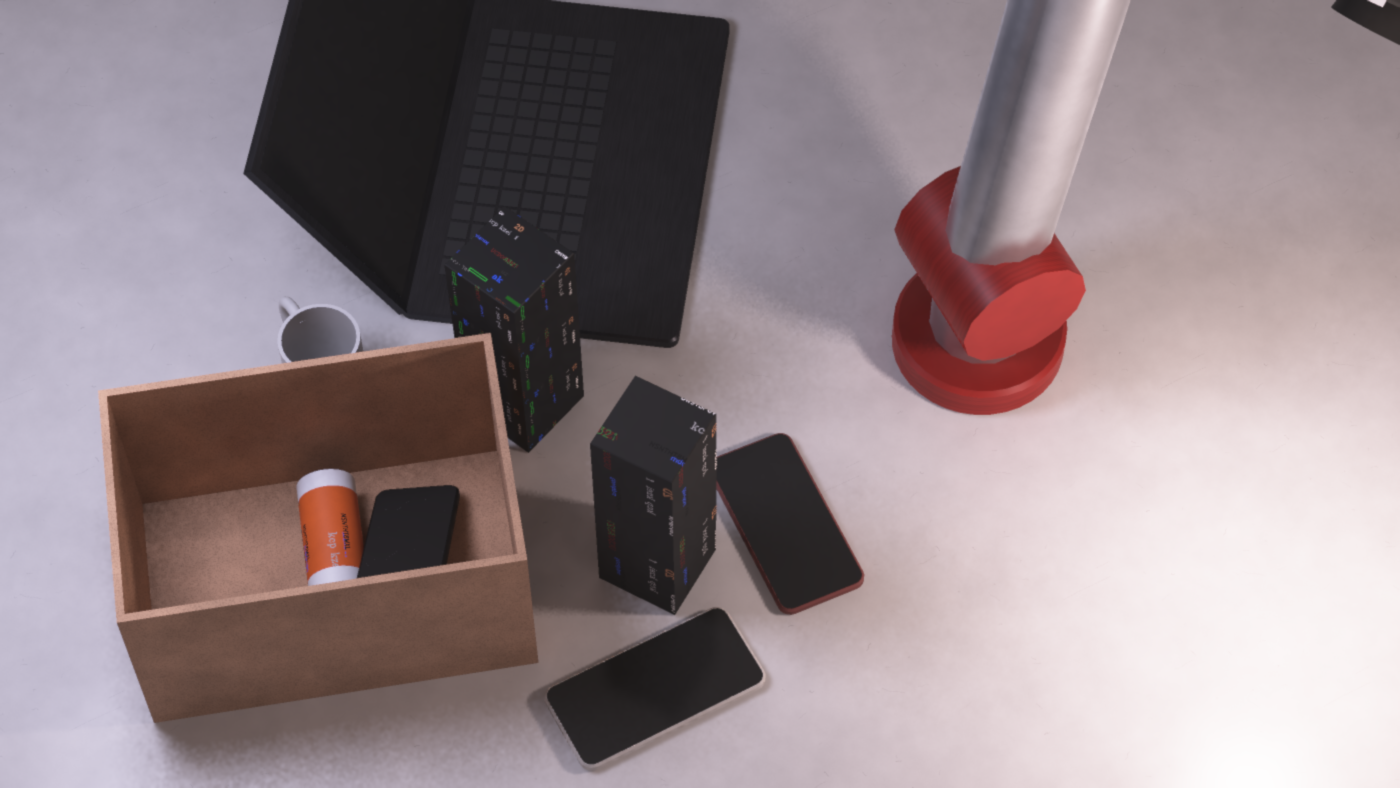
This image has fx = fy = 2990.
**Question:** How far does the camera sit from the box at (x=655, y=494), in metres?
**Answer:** approx. 2.21 meters

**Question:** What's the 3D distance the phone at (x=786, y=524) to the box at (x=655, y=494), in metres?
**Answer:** approx. 0.21 meters

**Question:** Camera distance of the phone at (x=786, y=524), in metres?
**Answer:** approx. 2.39 meters

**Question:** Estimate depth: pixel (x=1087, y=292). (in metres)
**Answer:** approx. 2.52 meters

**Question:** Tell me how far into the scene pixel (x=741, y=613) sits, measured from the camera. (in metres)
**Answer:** approx. 2.36 meters

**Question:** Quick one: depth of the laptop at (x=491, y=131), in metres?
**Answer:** approx. 2.59 meters

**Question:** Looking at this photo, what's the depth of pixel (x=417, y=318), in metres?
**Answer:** approx. 2.50 meters

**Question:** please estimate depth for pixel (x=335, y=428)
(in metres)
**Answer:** approx. 2.36 meters

